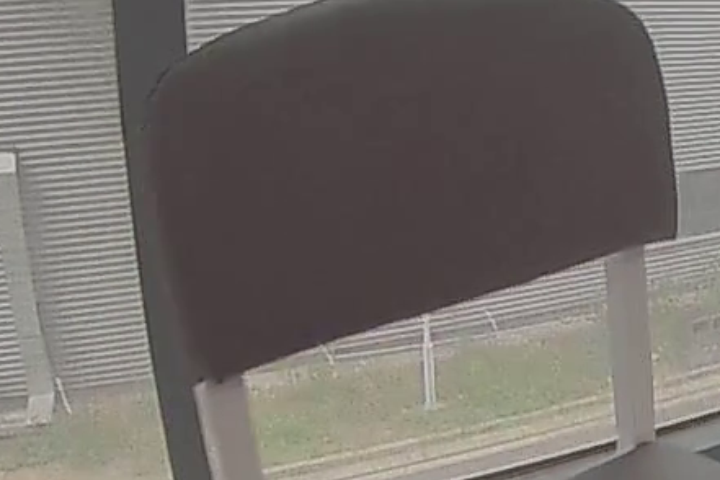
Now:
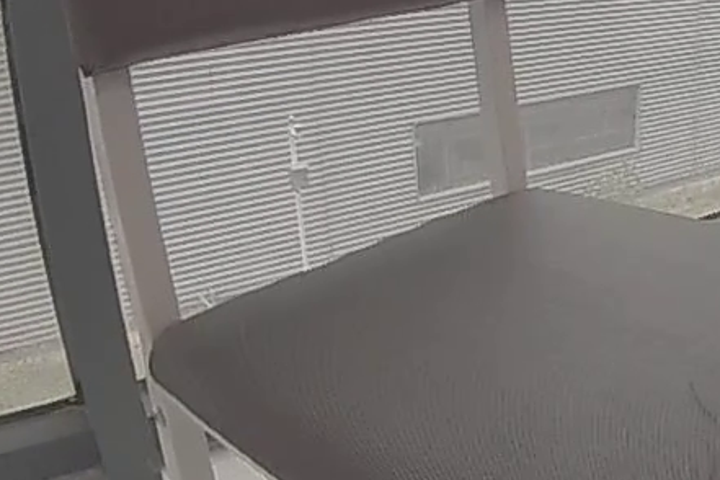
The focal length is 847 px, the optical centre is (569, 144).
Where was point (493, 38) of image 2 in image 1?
[627, 274]
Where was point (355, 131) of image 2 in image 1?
hidden
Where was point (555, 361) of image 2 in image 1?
out of view
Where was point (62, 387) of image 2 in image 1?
out of view
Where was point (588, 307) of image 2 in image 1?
out of view
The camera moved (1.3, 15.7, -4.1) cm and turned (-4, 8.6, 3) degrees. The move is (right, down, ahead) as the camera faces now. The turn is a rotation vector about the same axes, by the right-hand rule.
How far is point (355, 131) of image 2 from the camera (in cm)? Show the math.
In image 1: hidden, so can't triangulate
Depth ≈ 118.1 cm
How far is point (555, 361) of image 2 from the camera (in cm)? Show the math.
In image 1: out of view, so can't triangulate
Depth ≈ 44.0 cm
